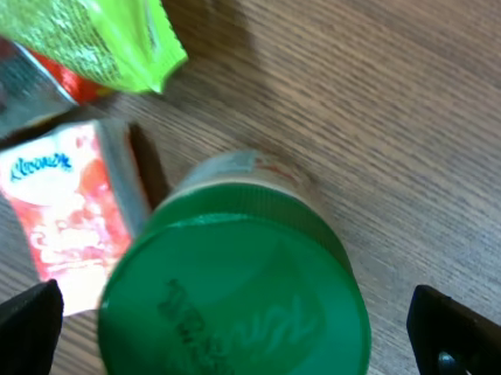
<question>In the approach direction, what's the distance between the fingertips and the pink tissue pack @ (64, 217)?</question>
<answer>around 0.051 metres</answer>
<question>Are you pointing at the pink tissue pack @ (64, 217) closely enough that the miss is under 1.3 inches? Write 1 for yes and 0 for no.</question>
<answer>0</answer>
